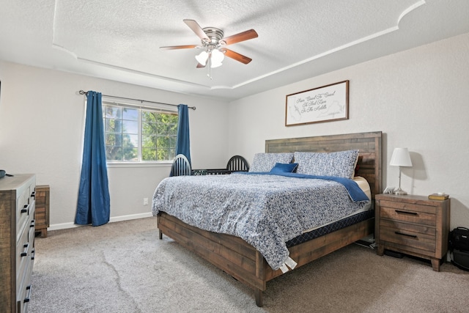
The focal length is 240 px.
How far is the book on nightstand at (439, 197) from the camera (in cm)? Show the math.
Opposite edges: (428, 196), (449, 197)
True span ~ 21.2 cm
Apparent span = sqrt((449 - 428)**2 + (197 - 196)**2) = 21 px
Depth = focal length * true span / apparent span = 240 * 21.2 / 21 = 242.3 cm
